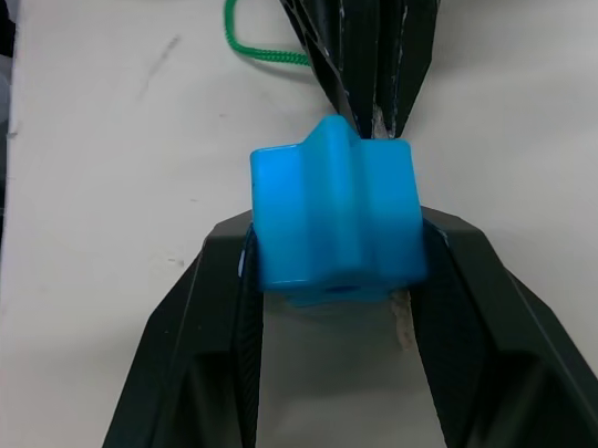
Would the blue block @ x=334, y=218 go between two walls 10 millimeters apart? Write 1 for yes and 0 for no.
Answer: 0
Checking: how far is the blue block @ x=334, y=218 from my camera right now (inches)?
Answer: 2.7 inches or so.
